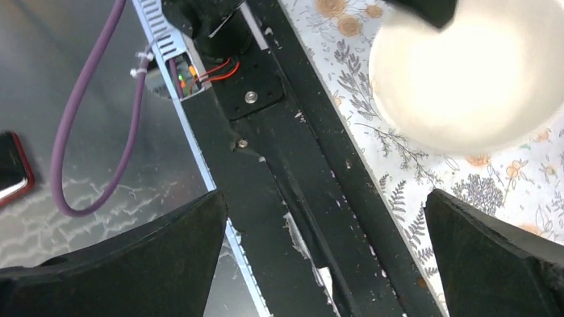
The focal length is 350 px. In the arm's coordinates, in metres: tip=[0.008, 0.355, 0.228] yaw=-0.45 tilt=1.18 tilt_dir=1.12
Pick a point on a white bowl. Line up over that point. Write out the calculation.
White bowl: pixel (476, 81)
Where the gripper would land: (331, 237)
Error right in the picture ≈ 0.107 m
Error up in the picture ≈ 0.098 m
Picture right, in the arm's axes = (cos(yaw), sin(yaw)) = (cos(-0.45), sin(-0.45)) = (0.900, -0.435)
Picture up, in the arm's axes = (-sin(yaw), cos(yaw)) = (0.435, 0.900)
Move = error right × picture right + error up × picture up = 0.107 × (0.900, -0.435) + 0.098 × (0.435, 0.900) = (0.139, 0.042) m
Target = tip + move = (0.008, 0.355) + (0.139, 0.042) = (0.147, 0.397) m
Length of the move = √(0.139² + 0.042²) = 0.145 m
Already lined up (within 0.02 m)? 0.145 ≥ 0.02, so no
